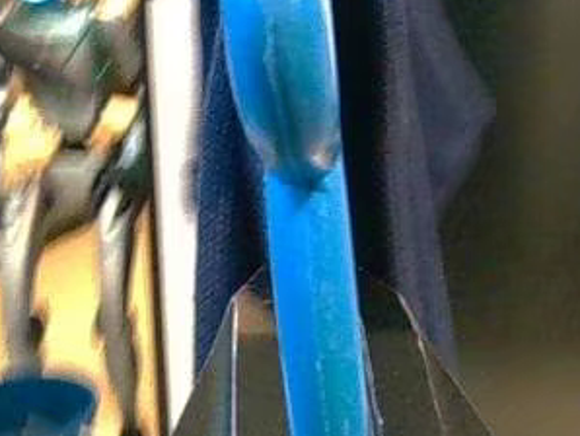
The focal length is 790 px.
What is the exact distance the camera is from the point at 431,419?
7.6cm

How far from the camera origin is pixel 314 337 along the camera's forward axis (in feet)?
0.22

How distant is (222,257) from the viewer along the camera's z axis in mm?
108

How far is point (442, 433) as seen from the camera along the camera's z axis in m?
0.07

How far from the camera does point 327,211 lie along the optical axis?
0.06 meters

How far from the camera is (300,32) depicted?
0.06 m
